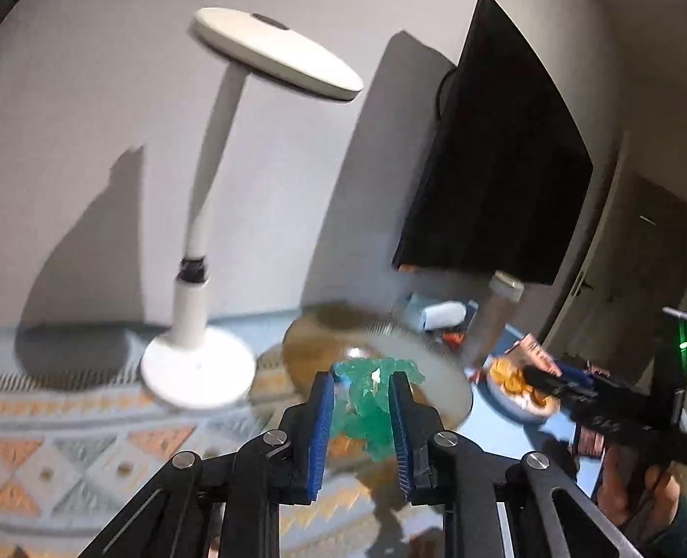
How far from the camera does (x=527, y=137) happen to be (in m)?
0.523

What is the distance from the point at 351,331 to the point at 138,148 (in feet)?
1.396

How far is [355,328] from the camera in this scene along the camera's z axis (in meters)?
0.503

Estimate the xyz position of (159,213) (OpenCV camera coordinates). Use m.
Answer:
(-0.244, -0.091, 0.343)

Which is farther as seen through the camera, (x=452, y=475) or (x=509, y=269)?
(x=509, y=269)

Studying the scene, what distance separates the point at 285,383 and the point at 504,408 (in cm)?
38.9

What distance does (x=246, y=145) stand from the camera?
0.367 metres

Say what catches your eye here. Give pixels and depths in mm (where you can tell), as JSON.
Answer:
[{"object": "patterned cloth", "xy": [91, 442]}, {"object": "round tan tray", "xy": [313, 348], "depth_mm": 451}, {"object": "white desk lamp", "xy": [199, 363], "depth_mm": 355}, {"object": "dark monitor", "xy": [501, 170], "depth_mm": 517}, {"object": "pink box", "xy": [533, 353], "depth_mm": 223}]

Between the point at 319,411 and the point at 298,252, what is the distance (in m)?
0.417

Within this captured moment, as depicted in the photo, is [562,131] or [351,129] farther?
[562,131]

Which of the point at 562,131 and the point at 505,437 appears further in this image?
the point at 562,131

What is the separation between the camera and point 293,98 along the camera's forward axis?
14.44 inches

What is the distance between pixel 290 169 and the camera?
419 mm

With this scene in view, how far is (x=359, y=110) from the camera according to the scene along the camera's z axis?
427 mm

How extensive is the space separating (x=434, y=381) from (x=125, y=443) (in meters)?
0.439

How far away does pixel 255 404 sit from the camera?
346 millimetres

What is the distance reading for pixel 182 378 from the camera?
0.321m

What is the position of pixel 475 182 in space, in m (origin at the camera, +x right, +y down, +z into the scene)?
(0.234, -0.178, 0.492)
